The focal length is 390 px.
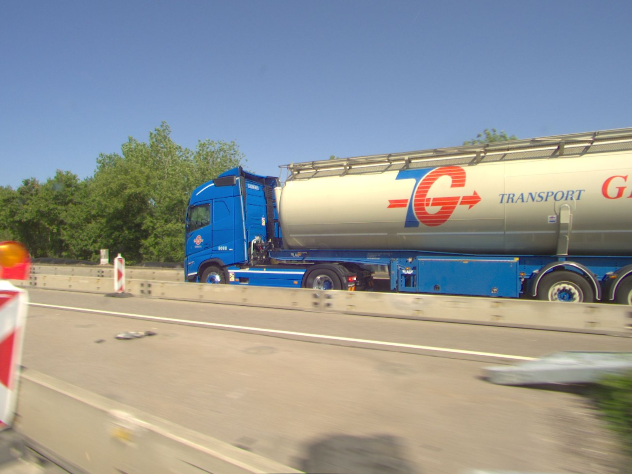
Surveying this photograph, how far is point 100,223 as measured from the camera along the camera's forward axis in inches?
1516

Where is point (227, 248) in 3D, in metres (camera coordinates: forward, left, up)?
(11.83, 2.74, -0.33)

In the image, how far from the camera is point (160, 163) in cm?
3497

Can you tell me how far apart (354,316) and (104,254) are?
30275 mm

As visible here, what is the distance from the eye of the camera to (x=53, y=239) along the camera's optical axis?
37490 mm

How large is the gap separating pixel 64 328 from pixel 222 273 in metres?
5.24

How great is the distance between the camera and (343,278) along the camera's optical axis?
33.8ft

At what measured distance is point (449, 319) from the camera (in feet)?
26.3

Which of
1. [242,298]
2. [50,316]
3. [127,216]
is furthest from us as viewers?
[127,216]

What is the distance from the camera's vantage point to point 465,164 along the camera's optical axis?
9.37 m

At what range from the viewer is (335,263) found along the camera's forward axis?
36.8 feet

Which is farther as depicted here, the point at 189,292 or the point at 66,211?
the point at 66,211

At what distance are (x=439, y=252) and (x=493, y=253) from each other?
1.20m

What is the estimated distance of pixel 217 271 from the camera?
40.7 ft

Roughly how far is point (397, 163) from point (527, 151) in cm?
291

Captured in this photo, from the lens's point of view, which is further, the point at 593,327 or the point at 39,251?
the point at 39,251

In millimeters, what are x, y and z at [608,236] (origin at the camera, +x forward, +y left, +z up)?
(8148, -5907, -2)

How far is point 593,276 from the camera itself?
8.03m

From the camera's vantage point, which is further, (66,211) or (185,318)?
(66,211)

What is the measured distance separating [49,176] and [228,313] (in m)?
39.7

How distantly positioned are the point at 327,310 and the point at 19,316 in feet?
22.3

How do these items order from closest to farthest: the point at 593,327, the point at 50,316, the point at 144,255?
1. the point at 593,327
2. the point at 50,316
3. the point at 144,255

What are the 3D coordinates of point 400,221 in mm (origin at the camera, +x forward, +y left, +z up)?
(9687, -2082, 368)
